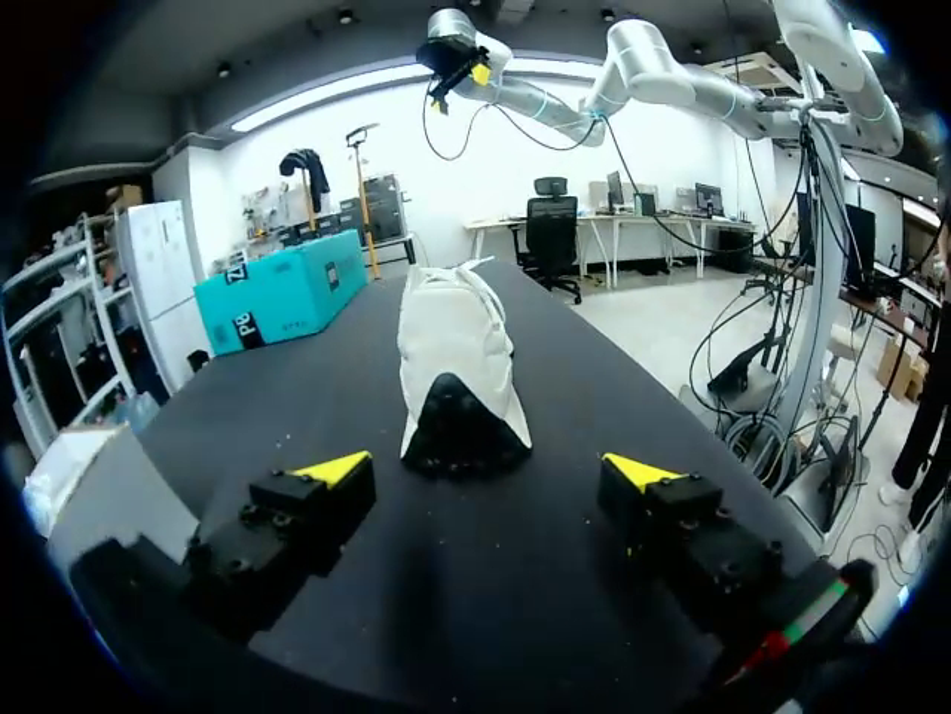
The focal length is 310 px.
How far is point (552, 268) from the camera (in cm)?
269.9
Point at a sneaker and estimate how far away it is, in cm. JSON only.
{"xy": [467, 424], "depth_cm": 18.1}
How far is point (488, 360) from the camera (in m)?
0.18
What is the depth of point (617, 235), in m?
3.10
